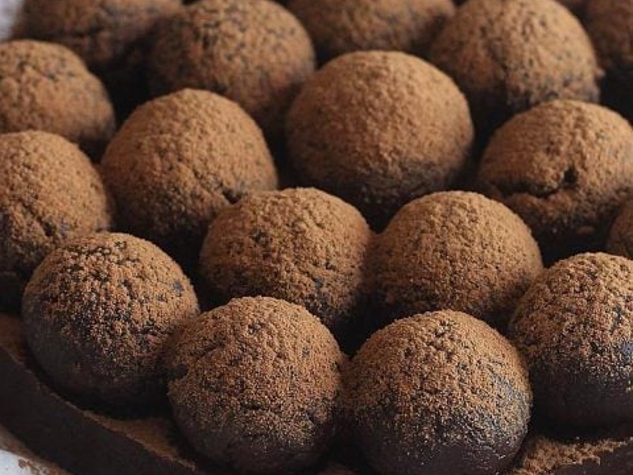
[request] Can I get the width of the chocolate truffle near (379, 131)? Reply in plain English.
[reply] I'd estimate 2.8 cm.
[request] Along the viewing direction, how far away is the chocolate truffle near (379, 131)? Reply in plain English.
[reply] It's roughly 36.2 cm from the lens.
